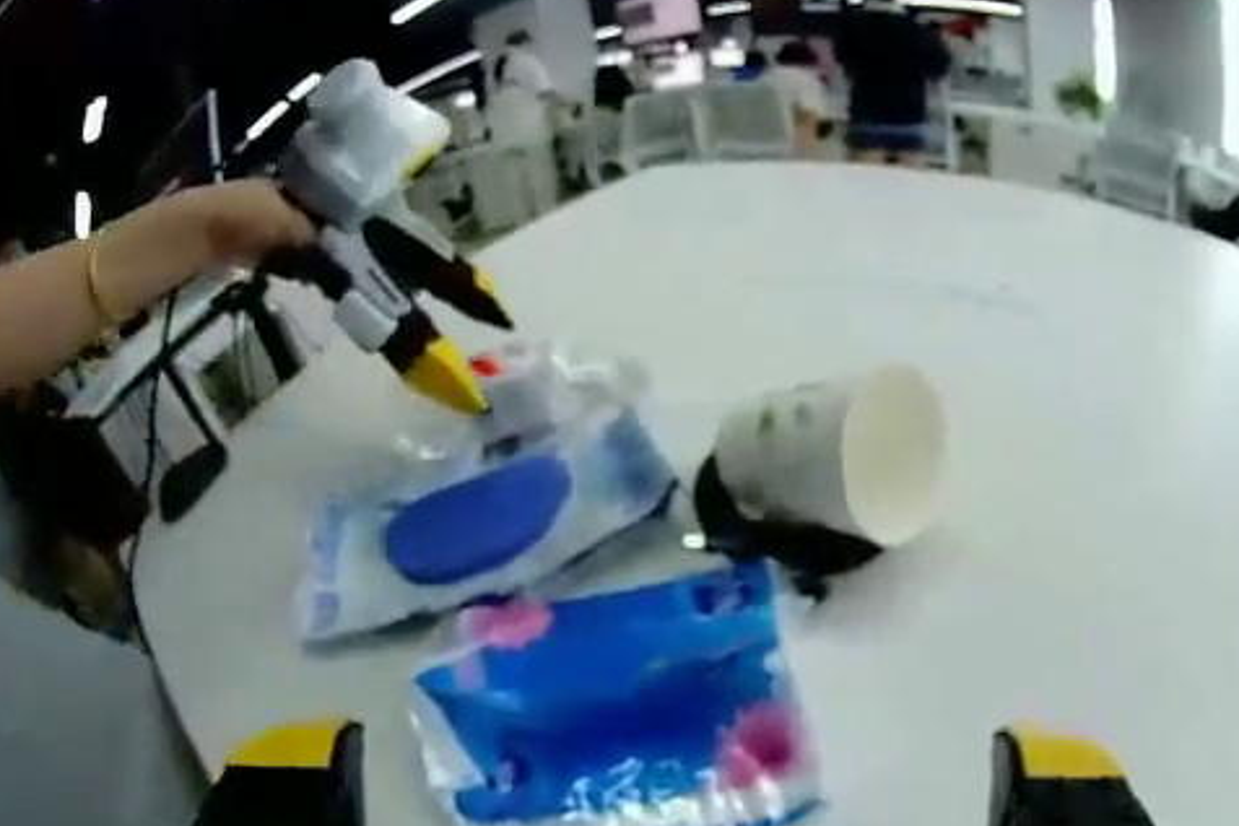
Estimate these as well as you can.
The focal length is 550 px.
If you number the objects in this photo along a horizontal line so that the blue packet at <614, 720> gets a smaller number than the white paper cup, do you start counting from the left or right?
left
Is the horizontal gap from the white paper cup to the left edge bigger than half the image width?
yes
